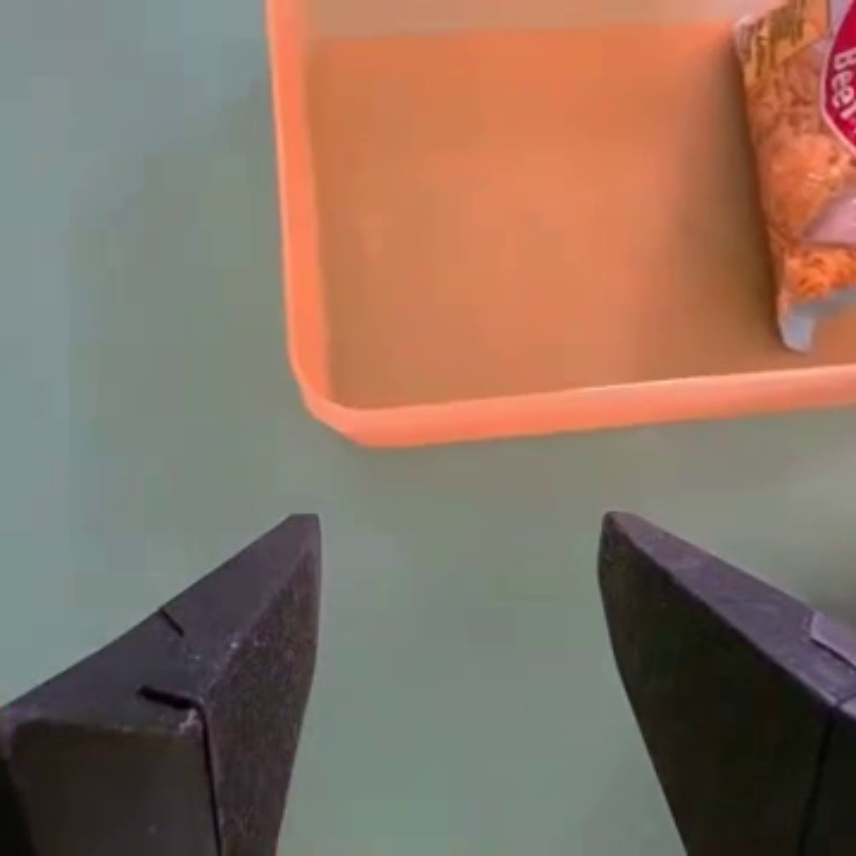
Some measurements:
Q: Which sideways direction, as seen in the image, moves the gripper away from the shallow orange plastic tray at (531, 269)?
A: left
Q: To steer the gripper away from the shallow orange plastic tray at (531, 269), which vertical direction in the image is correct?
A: down
